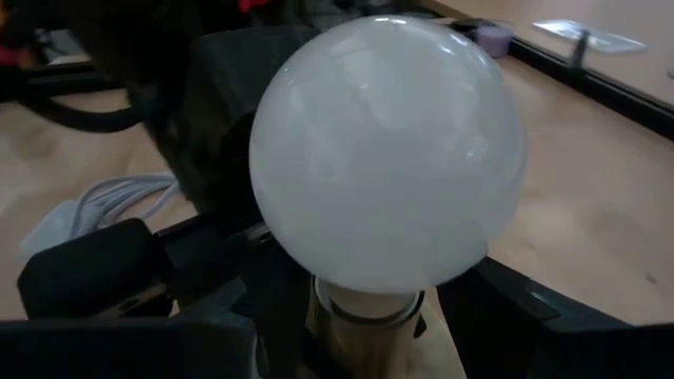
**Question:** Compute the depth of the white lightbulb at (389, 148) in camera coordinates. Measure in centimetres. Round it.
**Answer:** It's about 6 cm away.

